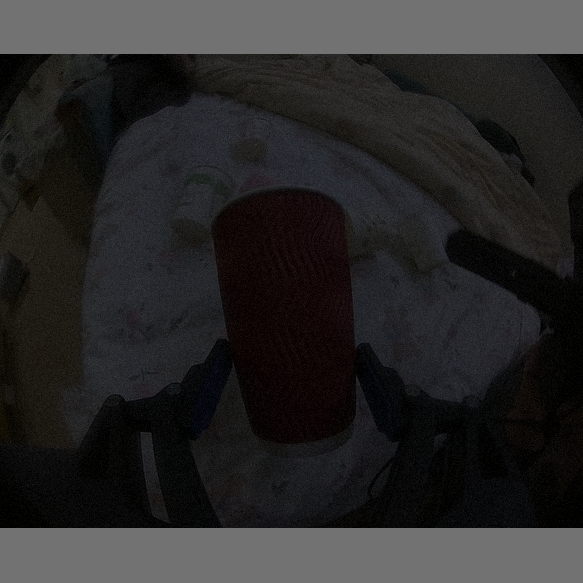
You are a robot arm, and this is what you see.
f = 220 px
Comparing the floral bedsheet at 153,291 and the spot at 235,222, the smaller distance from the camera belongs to the spot at 235,222.
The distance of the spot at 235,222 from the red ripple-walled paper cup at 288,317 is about 0.05 m.
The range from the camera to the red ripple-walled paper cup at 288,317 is 0.09 m.
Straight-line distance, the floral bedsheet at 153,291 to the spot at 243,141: 0.29 m.
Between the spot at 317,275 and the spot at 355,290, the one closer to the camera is the spot at 317,275.
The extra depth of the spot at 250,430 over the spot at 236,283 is 0.08 m.
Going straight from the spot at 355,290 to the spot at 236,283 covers 0.21 m.
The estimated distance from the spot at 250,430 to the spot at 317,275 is 0.17 m.
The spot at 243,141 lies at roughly 0.33 m from the camera.
